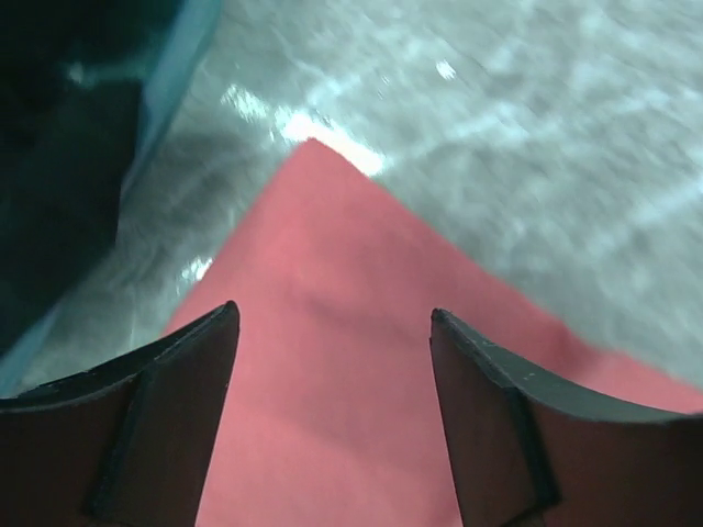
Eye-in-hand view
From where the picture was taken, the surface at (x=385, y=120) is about 8.4 inches away.
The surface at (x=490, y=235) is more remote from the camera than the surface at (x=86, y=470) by 6.1 inches.
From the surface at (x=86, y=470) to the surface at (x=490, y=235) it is 7.8 inches.
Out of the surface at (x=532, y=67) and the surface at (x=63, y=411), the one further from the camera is the surface at (x=532, y=67).
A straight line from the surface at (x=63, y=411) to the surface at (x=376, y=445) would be 8.1 inches long.
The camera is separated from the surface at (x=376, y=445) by 9.5 inches.
